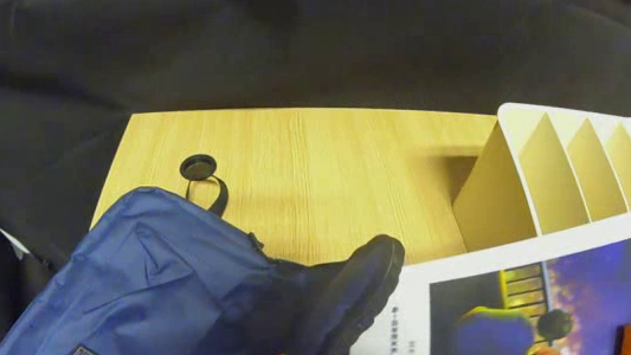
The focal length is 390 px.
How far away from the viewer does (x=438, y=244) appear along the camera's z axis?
49.4 centimetres

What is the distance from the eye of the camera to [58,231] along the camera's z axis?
668 mm

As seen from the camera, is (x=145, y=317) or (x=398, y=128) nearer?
(x=145, y=317)

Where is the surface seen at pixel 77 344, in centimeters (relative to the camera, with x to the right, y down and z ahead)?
(-20.1, 15.8, 24.5)

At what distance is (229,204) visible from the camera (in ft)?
1.69

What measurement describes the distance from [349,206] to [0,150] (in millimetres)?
590

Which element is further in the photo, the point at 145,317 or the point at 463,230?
the point at 463,230

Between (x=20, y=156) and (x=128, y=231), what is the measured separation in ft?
1.27

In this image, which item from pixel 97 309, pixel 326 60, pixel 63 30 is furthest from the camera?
pixel 326 60

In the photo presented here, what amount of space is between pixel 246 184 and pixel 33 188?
427 millimetres

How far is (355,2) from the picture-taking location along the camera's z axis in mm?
437

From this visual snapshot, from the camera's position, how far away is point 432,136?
2.069ft

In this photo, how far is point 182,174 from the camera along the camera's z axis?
54.1 cm

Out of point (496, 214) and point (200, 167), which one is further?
point (200, 167)

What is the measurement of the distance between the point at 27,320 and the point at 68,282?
0.06m

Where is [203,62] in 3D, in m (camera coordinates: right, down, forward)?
(-0.161, -0.195, 0.516)

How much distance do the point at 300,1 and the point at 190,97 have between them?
259 millimetres

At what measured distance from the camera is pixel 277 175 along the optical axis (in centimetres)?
55.4

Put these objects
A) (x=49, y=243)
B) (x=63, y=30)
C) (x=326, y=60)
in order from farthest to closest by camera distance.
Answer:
1. (x=49, y=243)
2. (x=326, y=60)
3. (x=63, y=30)

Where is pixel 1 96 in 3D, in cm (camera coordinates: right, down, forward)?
(-46.9, -15.4, 41.9)

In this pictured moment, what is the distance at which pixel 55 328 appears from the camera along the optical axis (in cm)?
24.5

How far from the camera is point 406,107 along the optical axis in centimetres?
63.4

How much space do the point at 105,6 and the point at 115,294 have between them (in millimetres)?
394
